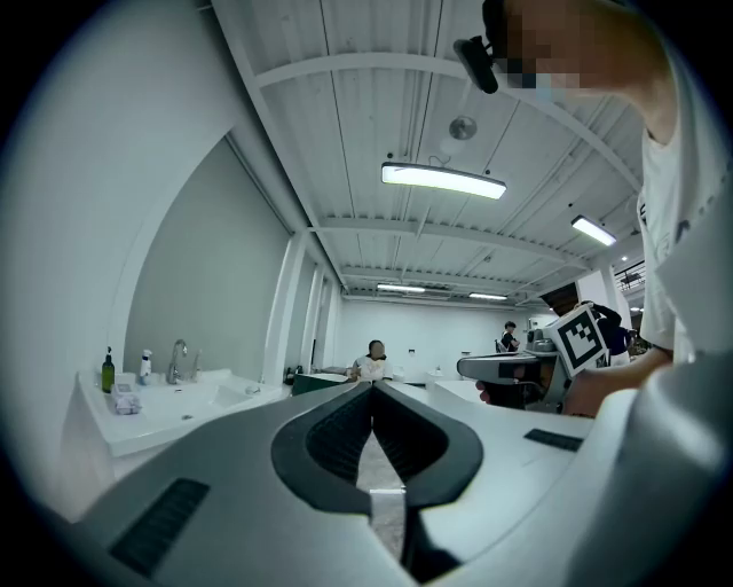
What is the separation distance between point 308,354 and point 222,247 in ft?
7.44

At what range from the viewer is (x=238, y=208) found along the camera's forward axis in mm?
1308

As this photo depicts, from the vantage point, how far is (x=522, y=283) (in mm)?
3871

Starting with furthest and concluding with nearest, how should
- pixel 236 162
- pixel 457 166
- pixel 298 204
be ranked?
1. pixel 298 204
2. pixel 457 166
3. pixel 236 162

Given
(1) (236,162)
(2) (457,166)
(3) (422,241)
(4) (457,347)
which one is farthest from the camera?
(4) (457,347)

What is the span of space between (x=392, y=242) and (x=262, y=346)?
2644 millimetres

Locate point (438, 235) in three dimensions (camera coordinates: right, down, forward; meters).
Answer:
(1.041, -0.866, 2.363)

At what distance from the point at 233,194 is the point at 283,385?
2.49 metres

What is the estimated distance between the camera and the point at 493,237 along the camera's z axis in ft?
7.68

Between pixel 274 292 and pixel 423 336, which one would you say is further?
pixel 423 336

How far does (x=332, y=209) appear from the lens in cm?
237.3

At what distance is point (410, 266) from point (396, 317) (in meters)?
1.73

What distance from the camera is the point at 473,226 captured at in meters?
2.33

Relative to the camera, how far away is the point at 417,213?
90.64 inches

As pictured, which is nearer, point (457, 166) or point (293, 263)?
point (457, 166)

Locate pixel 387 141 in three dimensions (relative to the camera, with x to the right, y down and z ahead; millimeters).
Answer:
(198, -1470, 1336)

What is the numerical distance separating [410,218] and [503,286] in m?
3.46

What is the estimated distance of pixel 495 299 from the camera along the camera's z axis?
4748 mm

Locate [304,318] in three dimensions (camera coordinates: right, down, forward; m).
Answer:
(-1.152, 0.433, 3.046)

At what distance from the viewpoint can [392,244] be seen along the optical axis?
124.08 inches

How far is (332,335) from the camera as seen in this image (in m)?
4.41

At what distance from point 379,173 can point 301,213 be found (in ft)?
3.92

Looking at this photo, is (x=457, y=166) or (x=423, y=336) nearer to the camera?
(x=457, y=166)
